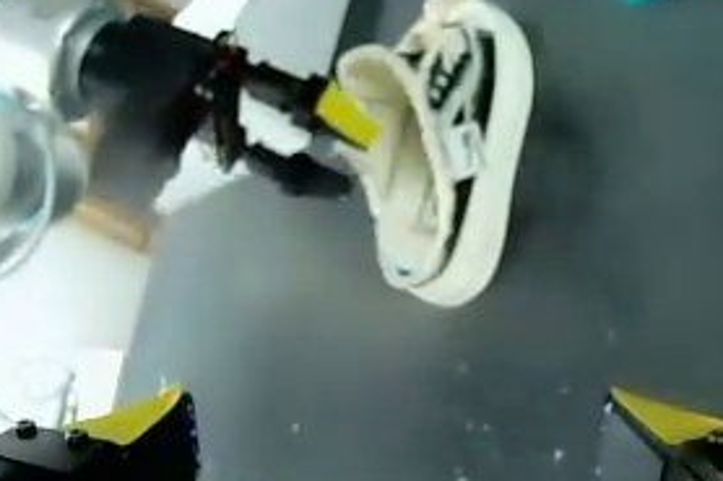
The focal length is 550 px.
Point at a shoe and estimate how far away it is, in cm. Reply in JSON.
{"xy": [448, 97], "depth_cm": 36.9}
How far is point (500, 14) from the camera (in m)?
0.430
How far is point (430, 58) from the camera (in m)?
0.372
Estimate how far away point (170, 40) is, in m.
0.306
